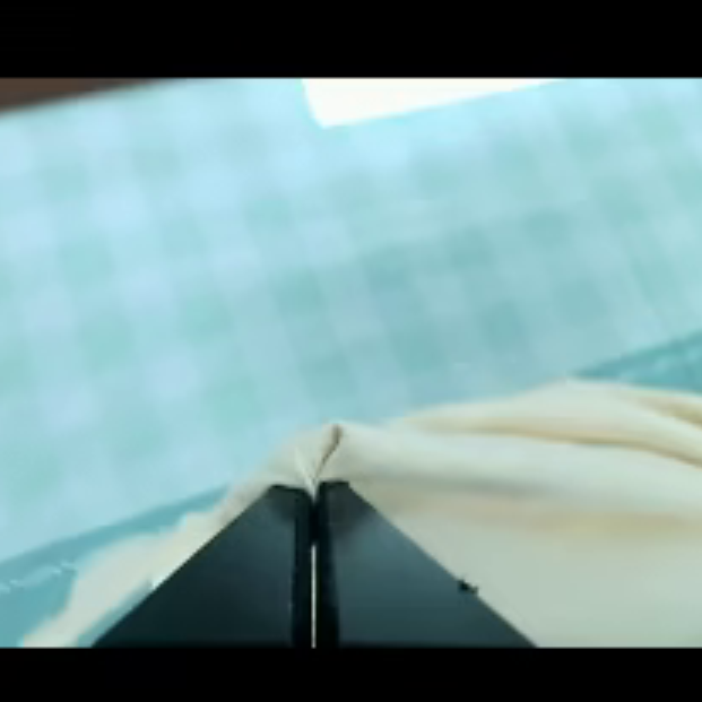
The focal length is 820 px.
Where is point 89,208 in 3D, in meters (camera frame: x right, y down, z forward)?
(-0.219, -0.120, 0.680)

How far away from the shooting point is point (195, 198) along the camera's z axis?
0.699m

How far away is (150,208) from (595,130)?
1.398ft

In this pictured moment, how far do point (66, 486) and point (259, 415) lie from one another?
0.153 meters

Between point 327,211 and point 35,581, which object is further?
point 327,211

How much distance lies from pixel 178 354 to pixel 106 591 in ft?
0.615

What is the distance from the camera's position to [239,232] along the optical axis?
692 millimetres

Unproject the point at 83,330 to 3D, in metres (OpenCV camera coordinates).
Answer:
(-0.211, -0.016, 0.637)

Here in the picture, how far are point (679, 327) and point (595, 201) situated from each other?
138 mm

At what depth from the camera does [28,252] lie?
656 millimetres

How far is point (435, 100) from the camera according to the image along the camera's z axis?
77.8cm

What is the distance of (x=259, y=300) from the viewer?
0.672 metres

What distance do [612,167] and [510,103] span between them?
11.4cm

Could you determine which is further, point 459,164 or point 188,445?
point 459,164

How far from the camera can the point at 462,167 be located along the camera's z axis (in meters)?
0.754

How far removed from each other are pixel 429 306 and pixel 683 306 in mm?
232

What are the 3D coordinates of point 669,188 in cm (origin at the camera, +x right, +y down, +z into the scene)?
(30.0, -15.3, 78.3)

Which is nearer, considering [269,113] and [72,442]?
[72,442]

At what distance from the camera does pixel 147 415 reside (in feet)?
2.030

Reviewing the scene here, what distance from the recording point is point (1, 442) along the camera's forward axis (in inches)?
23.32

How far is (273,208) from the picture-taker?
0.707m
